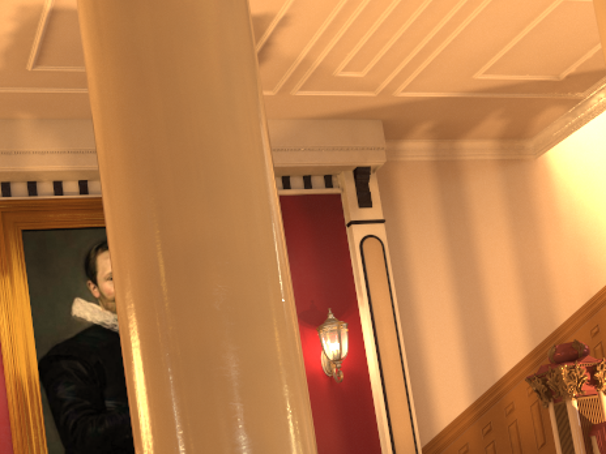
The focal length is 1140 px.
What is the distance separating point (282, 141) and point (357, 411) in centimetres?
272

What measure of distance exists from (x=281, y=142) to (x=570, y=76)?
2895mm

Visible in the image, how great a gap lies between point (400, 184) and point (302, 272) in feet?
5.52

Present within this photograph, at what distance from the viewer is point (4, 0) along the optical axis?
840 centimetres

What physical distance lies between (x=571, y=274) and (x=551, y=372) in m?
5.23

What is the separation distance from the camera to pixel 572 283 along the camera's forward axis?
12.6 metres

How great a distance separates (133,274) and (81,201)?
28.4 ft

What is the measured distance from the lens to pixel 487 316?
12.1 metres

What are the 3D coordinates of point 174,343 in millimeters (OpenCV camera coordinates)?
(-234, 218, 2111)

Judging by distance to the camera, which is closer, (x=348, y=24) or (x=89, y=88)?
(x=89, y=88)

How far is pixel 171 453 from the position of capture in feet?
6.79

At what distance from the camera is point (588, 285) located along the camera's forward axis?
499 inches

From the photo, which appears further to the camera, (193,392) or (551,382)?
(551,382)

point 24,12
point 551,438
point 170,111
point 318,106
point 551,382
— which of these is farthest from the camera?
point 551,438

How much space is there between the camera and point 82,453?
9.94 m

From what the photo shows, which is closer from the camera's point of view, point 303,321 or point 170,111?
point 170,111

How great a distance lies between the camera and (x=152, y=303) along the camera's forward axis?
2.15m

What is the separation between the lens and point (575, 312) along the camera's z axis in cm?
1251

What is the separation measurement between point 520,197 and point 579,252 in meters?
0.93

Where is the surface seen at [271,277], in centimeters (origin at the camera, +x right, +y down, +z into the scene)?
(-6, 10, 220)

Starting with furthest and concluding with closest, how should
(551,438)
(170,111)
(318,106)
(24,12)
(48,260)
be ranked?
(551,438), (318,106), (48,260), (24,12), (170,111)

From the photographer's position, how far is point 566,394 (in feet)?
24.8

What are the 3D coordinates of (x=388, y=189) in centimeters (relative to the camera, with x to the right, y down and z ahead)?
(91, -38, 1216)
